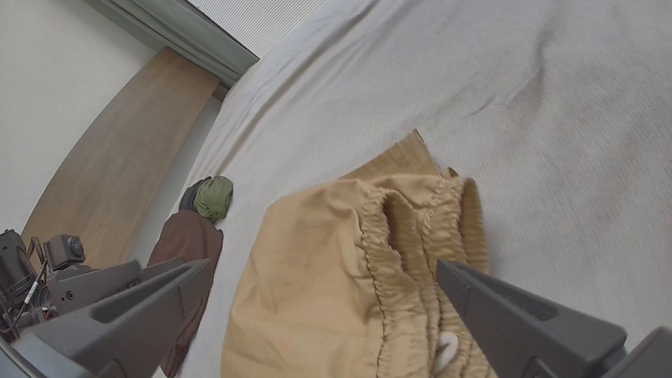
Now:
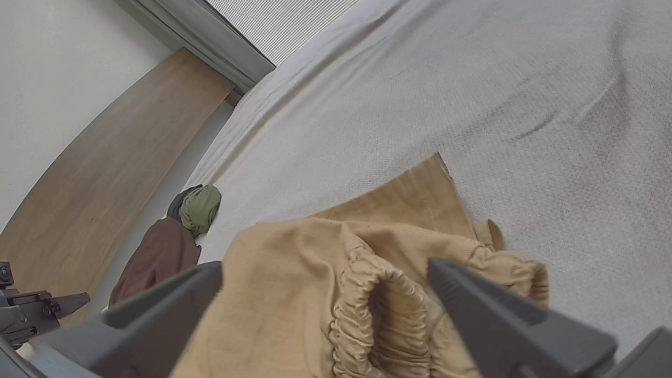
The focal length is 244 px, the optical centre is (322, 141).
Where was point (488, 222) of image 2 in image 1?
[448, 168]
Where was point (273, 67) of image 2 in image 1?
[256, 59]
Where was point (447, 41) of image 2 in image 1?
[420, 40]
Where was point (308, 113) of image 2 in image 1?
[306, 103]
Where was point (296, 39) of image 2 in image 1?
[277, 29]
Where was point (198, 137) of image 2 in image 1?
[191, 133]
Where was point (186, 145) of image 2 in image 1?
[181, 142]
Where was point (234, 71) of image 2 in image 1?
[218, 65]
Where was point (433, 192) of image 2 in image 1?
[414, 154]
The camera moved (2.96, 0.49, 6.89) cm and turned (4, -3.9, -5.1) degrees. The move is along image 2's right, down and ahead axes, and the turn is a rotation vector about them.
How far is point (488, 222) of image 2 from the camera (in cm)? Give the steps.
In image 1: (448, 168)
Lens distortion: too large to triangulate
Depth by eye ≈ 9.7 cm
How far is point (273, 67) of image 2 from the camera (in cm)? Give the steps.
In image 1: (256, 59)
Lens distortion: small
Corrected for the turn = (256, 59) rotated by (-4, 3.9, 5.1) degrees = (281, 74)
Parallax in x = 281 - 273 = 8 px, too small to triangulate
Depth by eye ≈ 129.9 cm
